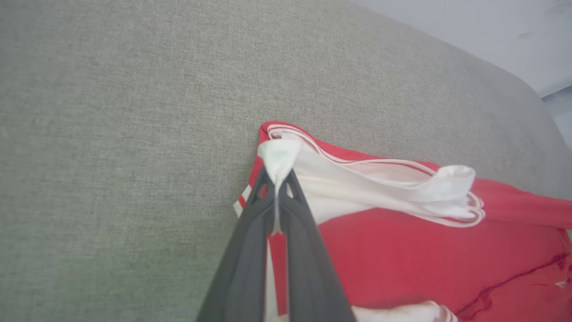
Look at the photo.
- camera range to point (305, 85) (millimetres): 209
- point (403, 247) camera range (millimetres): 190
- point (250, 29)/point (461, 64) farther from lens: point (461, 64)
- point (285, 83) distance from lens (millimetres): 202
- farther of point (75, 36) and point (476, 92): point (476, 92)
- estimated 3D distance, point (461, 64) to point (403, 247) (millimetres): 339
